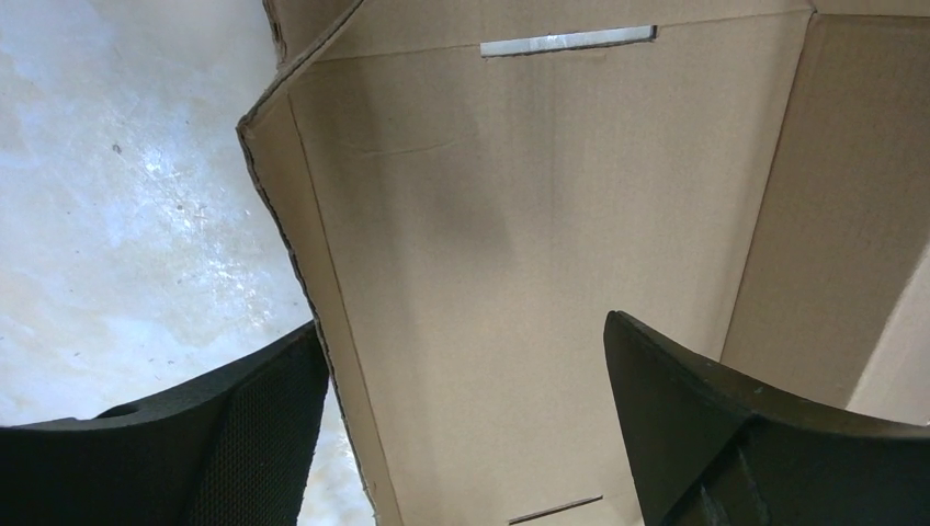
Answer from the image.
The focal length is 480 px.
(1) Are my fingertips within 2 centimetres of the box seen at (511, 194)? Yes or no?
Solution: No.
